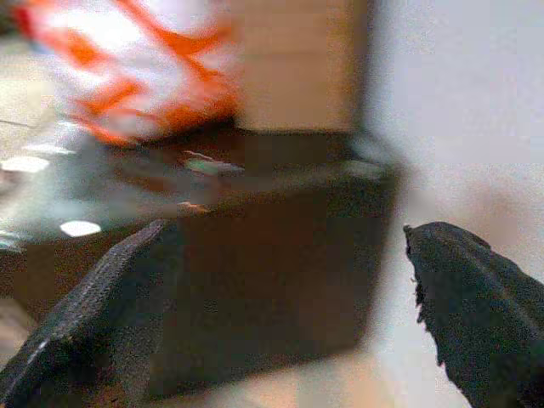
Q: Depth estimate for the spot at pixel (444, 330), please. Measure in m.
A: 0.084m
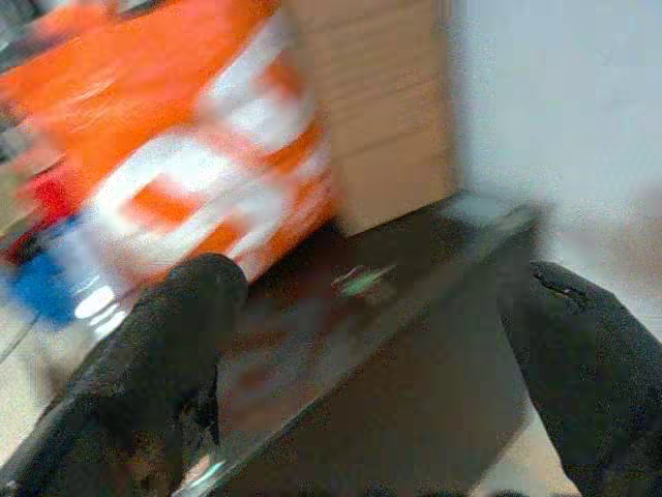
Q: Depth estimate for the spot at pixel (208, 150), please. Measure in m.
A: 0.464m
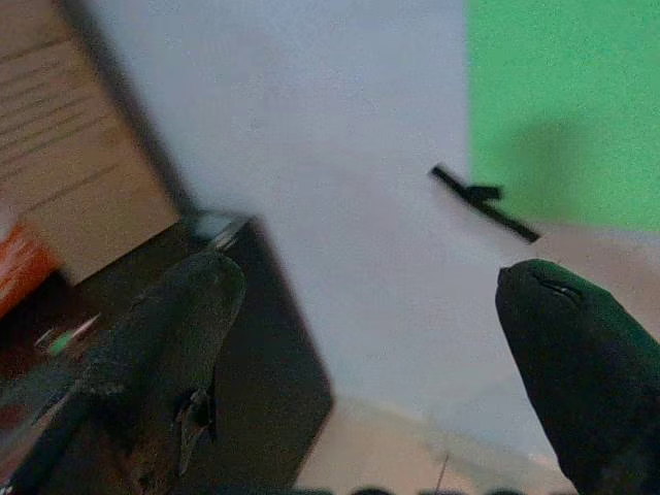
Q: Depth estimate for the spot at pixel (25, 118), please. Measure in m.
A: 0.484m
